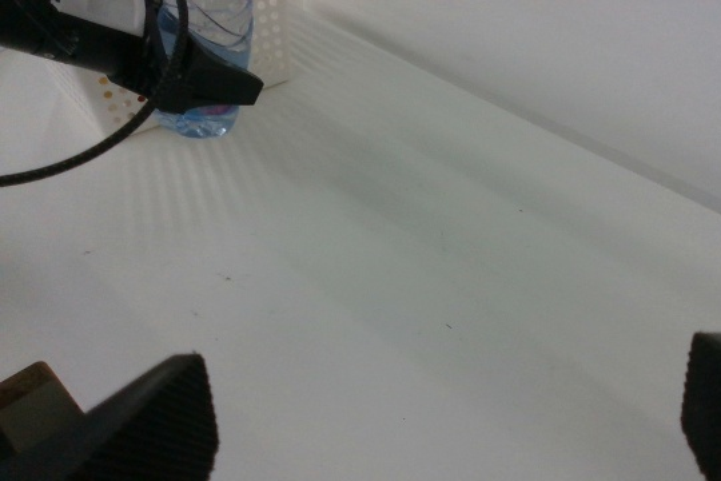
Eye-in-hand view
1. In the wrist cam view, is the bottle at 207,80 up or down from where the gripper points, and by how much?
up: 3.4 centimetres
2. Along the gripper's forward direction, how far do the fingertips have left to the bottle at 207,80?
approx. 31.3 centimetres
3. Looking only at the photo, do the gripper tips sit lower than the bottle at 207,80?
yes
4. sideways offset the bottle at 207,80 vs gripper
left: 15.3 centimetres
